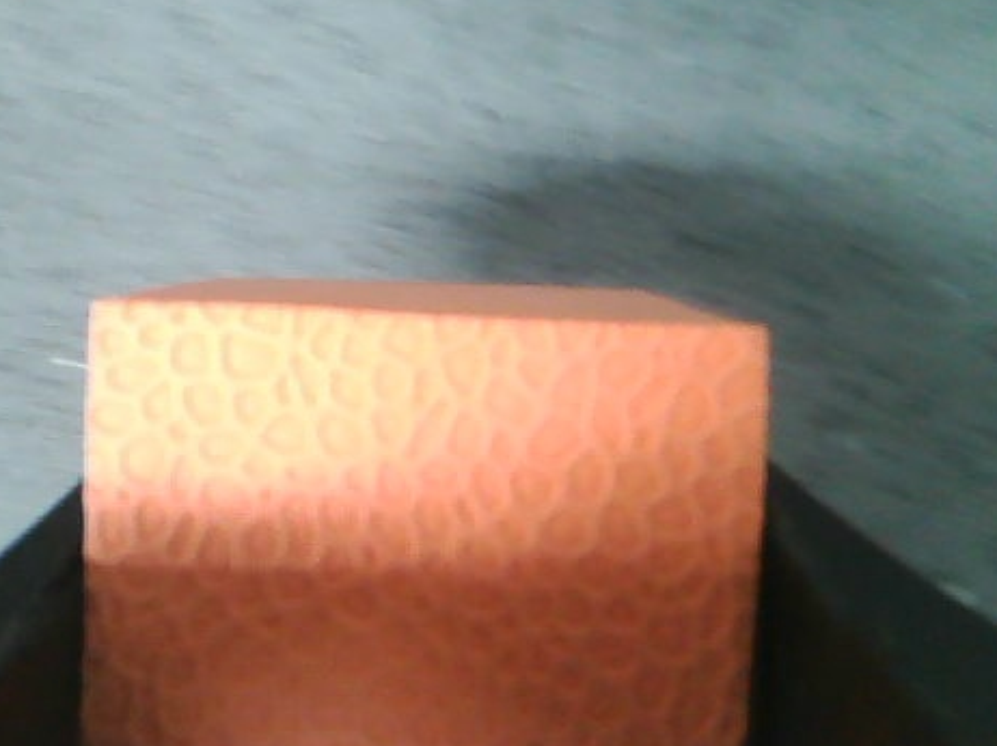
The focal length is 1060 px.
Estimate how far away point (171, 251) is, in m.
0.226
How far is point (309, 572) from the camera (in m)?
0.094
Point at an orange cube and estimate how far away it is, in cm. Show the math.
Position in the image: (408, 522)
Edges: (87, 522), (760, 522)
Apparent size = 760 - 87 = 673 px
Real size ≈ 5.7 cm
Depth = focal length × real size / apparent size = 1060 × 5.7 / 673 = 9.0 cm
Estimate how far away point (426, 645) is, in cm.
9.3
